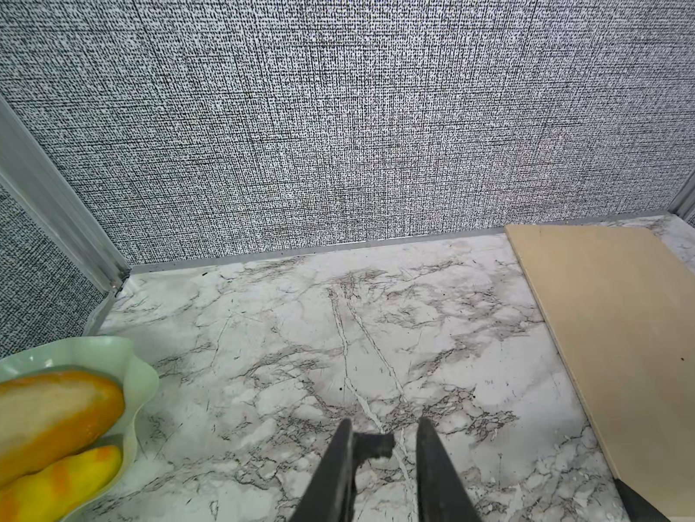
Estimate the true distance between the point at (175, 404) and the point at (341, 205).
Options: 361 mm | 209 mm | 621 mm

361 mm

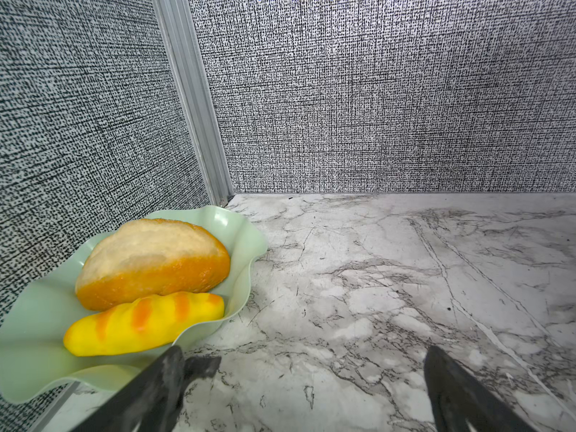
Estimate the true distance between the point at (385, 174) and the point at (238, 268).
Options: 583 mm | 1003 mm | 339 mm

339 mm

